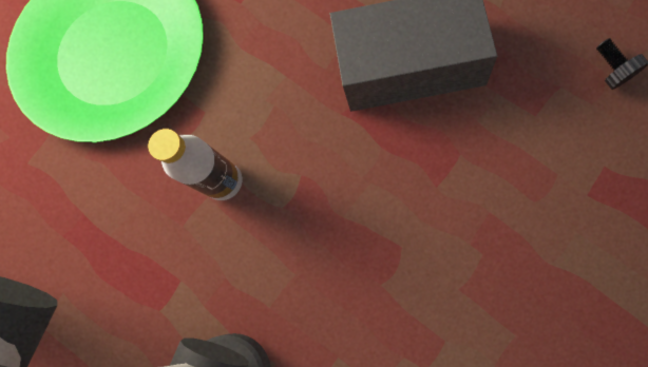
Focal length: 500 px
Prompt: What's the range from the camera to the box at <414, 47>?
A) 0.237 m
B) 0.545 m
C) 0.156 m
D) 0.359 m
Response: B

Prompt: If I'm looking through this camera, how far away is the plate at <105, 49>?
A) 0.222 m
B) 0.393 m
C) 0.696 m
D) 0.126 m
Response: C

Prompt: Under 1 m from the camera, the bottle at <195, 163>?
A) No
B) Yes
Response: B

